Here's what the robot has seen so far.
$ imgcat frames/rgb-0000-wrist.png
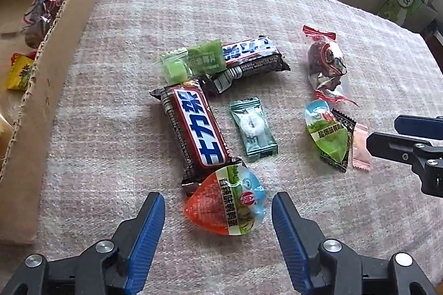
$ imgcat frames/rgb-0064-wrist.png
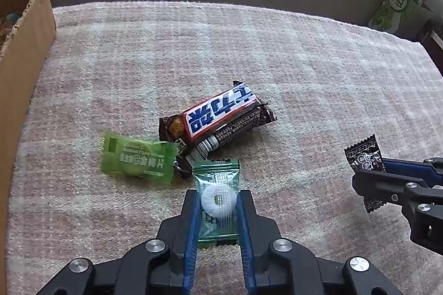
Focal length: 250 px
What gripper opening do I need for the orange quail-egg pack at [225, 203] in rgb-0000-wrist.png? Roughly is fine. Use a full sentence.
To grasp the orange quail-egg pack at [225, 203] in rgb-0000-wrist.png, the gripper must open about 4 centimeters.
